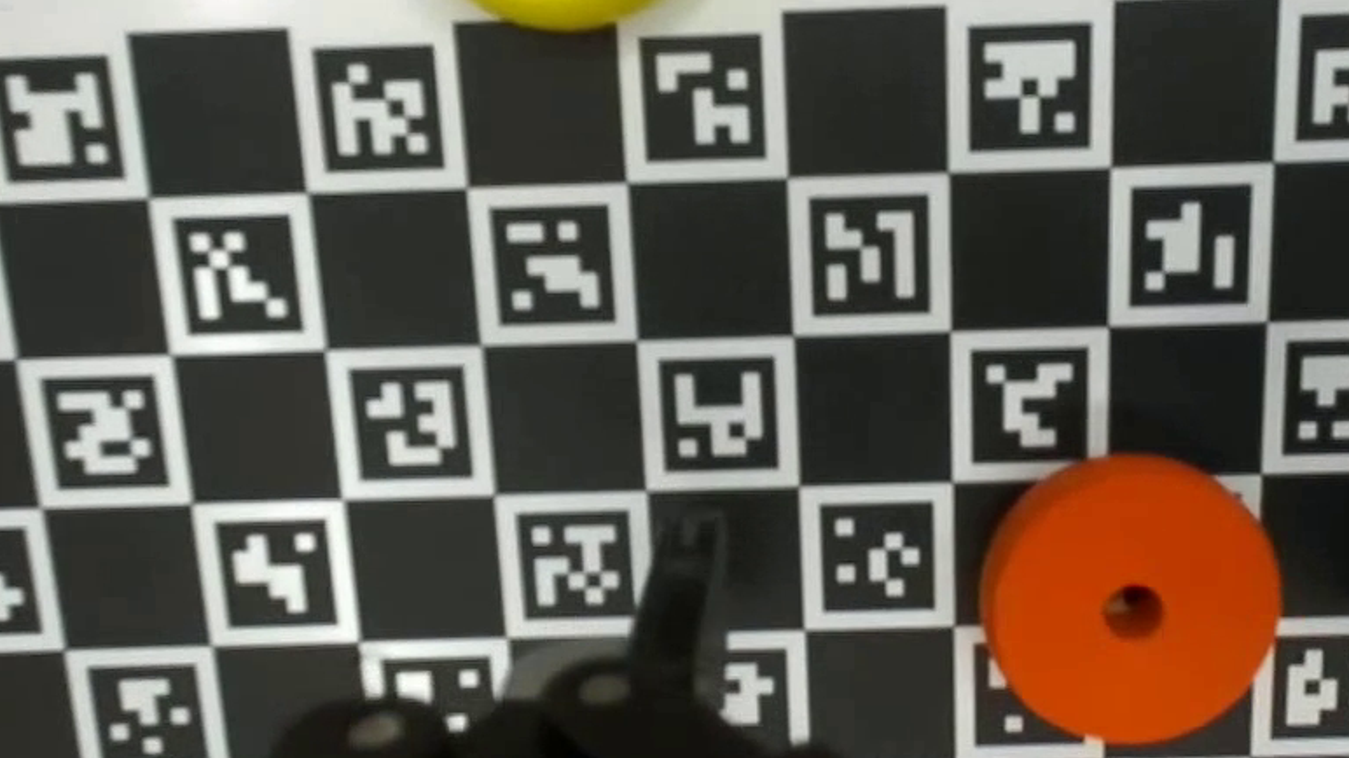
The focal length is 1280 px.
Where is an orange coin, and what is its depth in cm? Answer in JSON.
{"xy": [1087, 592], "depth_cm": 15.8}
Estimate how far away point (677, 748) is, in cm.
10.6
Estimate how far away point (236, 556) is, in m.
0.170
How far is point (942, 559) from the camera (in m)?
0.169
